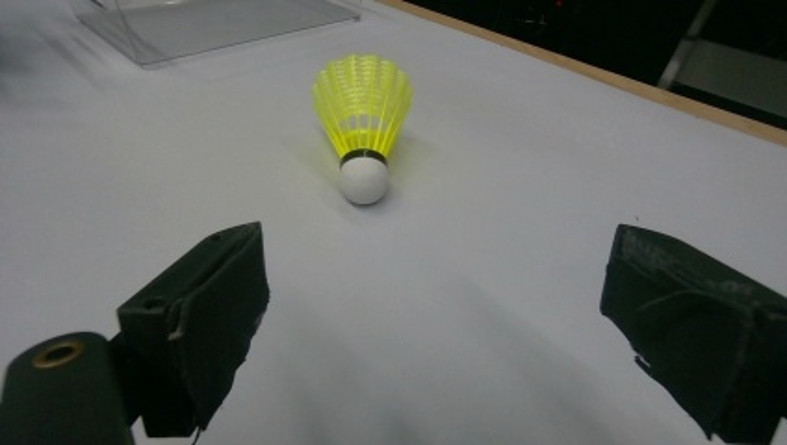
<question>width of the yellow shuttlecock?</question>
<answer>4.7 cm.</answer>
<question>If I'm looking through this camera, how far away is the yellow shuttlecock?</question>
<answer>23.5 cm.</answer>
